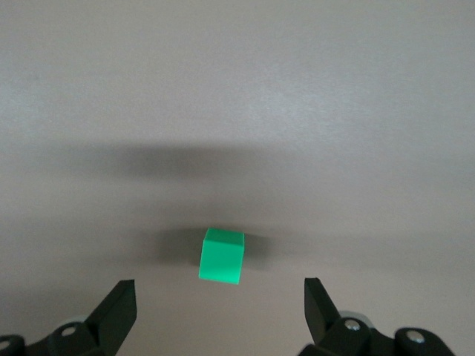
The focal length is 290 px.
Prompt: Looking down the gripper's axis, how far ahead of the tips is the small matte green cube at <223, 245>?
A) 16 centimetres
B) 8 centimetres
Response: B) 8 centimetres

